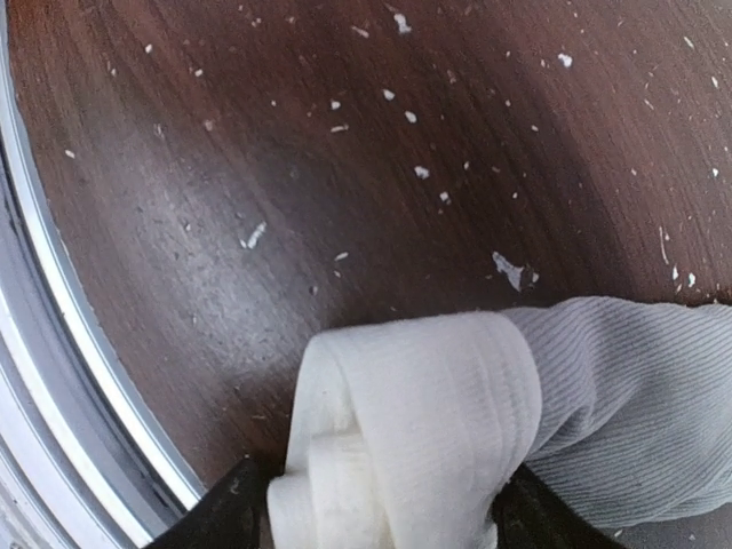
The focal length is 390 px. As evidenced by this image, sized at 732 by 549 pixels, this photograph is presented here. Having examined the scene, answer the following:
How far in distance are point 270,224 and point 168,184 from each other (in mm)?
30

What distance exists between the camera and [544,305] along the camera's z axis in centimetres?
9.7

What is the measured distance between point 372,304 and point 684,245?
10.5 centimetres

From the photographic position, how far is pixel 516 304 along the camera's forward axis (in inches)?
3.79

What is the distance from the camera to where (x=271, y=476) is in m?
0.09

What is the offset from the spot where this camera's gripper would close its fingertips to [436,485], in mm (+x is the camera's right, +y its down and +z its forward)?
(9, -19, -34)

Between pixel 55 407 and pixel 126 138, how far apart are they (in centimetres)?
8.6

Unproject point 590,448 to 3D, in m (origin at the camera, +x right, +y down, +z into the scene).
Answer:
(0.056, 0.045, 0.082)

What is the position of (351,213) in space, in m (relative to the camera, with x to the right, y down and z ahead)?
(-0.005, -0.014, 0.093)

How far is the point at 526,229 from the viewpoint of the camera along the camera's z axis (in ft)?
0.31

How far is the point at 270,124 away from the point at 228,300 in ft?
0.15

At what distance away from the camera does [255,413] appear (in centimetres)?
9.3

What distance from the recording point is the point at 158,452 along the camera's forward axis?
0.328ft

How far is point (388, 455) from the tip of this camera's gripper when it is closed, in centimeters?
4.2

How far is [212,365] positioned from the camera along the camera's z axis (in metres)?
0.09

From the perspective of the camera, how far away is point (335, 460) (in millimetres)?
63

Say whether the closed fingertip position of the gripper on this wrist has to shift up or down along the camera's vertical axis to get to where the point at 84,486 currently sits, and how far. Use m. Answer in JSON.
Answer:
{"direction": "down", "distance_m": 0.017}

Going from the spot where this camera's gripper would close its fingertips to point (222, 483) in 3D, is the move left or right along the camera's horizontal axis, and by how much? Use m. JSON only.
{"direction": "left", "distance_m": 0.036}

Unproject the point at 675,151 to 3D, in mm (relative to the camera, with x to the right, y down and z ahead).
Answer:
(101, -40, 98)

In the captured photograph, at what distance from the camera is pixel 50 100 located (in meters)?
0.09

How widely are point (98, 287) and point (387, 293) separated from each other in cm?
7.9
